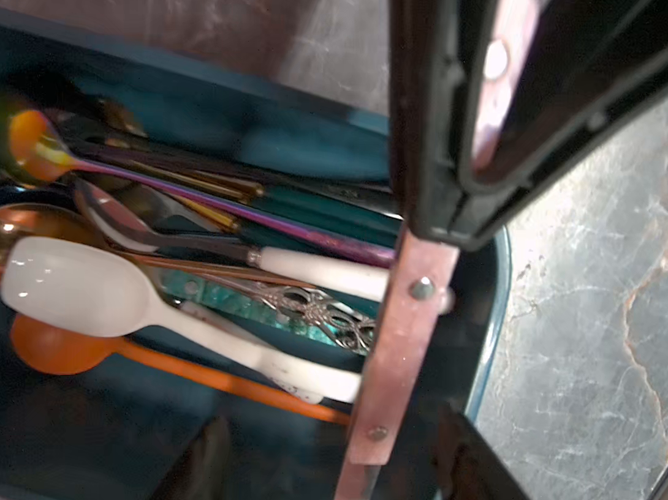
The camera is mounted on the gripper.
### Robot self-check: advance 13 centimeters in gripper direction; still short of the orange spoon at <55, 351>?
no

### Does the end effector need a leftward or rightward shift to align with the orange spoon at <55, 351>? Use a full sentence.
To center on the orange spoon at <55, 351>, the arm must translate left.

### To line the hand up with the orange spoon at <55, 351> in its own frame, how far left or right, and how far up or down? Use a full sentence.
In the gripper frame, pointing the fingers straight at the orange spoon at <55, 351> calls for a shift of 13.5 centimeters to the left and 6.3 centimeters down.

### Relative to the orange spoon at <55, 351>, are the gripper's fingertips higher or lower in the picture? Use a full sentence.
The gripper's fingertips are lower in the picture.

